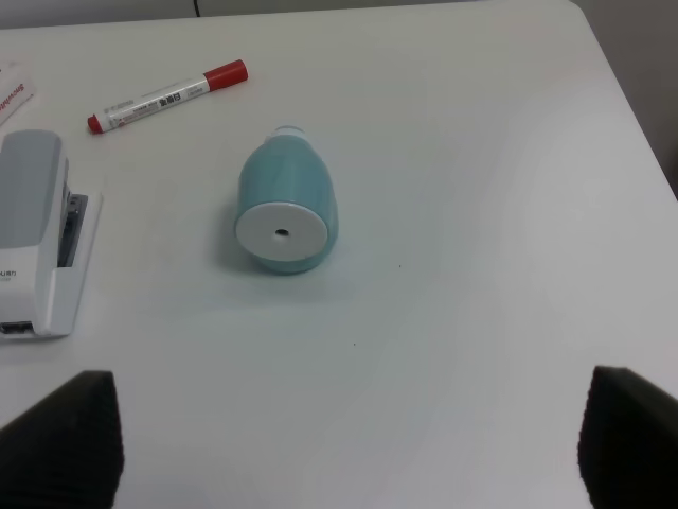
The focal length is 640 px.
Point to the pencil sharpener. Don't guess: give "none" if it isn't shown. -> [284, 207]
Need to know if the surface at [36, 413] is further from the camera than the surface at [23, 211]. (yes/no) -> no
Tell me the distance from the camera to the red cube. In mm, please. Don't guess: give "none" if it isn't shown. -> none
